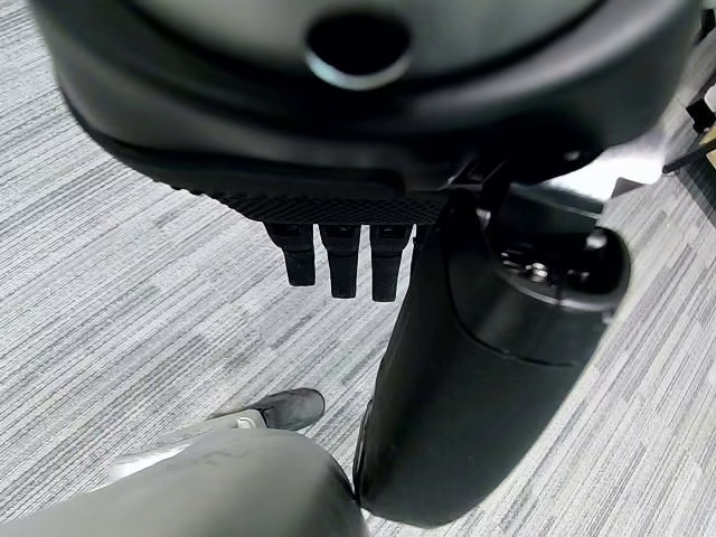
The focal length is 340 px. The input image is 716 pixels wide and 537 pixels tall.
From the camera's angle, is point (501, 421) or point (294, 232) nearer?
point (501, 421)

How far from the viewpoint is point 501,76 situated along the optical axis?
0.144 ft

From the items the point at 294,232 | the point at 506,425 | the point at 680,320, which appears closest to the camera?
the point at 506,425

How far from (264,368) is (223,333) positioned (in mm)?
90

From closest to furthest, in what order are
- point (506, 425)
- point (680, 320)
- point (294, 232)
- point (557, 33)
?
point (557, 33), point (506, 425), point (294, 232), point (680, 320)

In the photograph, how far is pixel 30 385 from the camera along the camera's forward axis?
49.0 centimetres

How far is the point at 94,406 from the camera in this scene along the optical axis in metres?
0.507

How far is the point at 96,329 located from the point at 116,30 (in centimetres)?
63.5

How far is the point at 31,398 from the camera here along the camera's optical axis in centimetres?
48.8

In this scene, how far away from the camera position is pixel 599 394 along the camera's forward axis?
74.7 centimetres

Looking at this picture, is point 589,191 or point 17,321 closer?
point 589,191

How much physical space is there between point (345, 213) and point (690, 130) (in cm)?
141.8

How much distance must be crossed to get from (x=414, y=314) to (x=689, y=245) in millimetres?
1336

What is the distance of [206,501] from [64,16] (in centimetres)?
8.0

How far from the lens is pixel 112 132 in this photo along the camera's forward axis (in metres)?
0.054

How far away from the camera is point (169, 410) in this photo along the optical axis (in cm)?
53.0

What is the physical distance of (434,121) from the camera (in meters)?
0.048

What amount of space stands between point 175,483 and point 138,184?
65.3 centimetres

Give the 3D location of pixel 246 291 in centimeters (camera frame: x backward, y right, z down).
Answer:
(-58.6, -22.1, 1.7)

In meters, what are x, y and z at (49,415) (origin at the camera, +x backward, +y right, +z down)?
(-0.490, -0.476, 0.196)

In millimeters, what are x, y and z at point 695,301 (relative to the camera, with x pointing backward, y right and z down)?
(-971, 926, 57)

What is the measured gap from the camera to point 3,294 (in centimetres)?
50.0

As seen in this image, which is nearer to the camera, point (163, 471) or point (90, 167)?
point (163, 471)
